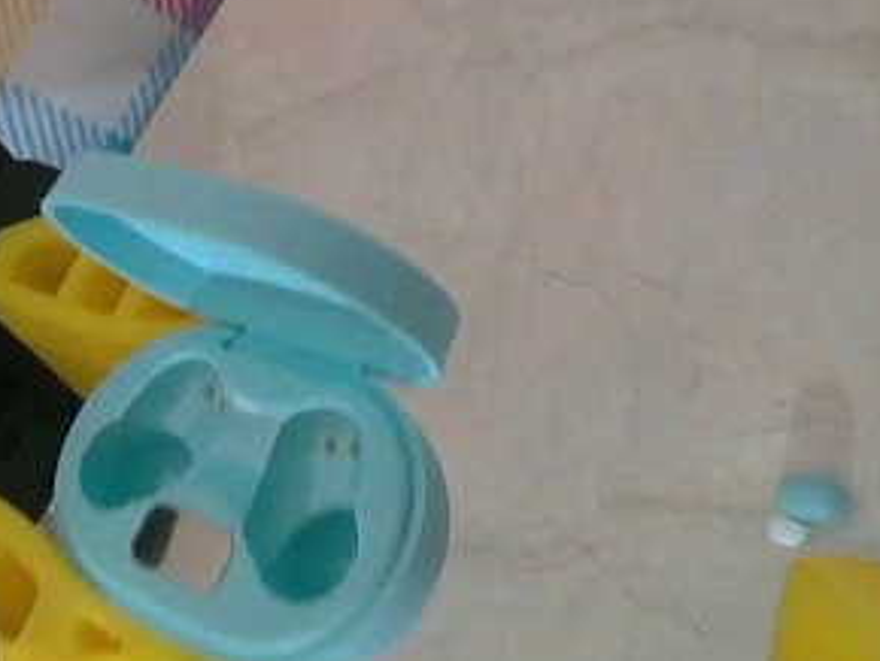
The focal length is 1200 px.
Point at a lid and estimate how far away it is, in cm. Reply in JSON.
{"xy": [247, 259], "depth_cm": 13.6}
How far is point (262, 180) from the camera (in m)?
0.66
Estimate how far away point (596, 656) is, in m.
0.42
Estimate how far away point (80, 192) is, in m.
0.15
